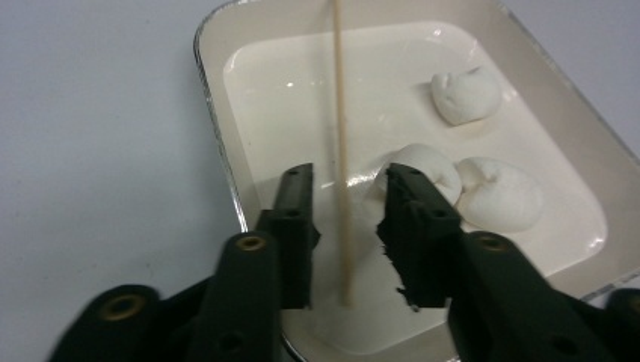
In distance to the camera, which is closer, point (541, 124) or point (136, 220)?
point (136, 220)

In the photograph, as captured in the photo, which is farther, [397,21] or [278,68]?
[397,21]

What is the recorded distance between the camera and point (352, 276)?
10.9 cm

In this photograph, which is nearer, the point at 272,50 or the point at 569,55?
the point at 272,50

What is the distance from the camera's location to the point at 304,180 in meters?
0.089

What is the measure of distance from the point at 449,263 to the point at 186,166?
3.74 inches

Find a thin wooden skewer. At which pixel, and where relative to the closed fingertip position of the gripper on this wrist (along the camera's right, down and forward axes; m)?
(340, 136), offset (-0.001, -0.026, 0.021)

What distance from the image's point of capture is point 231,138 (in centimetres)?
11.9

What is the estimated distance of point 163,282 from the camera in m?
0.102

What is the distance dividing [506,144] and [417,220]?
9.7cm

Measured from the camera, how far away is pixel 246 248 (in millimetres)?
65

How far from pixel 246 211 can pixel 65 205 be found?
6.3cm

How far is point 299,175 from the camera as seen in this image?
0.091 meters

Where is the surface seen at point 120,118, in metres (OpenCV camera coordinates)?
(-0.078, -0.024, 0.126)

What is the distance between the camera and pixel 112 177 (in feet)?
0.378

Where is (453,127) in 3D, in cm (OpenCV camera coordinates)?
(5.9, -2.4, 14.5)

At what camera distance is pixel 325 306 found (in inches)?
4.10

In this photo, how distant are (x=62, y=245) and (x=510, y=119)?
18.4 cm
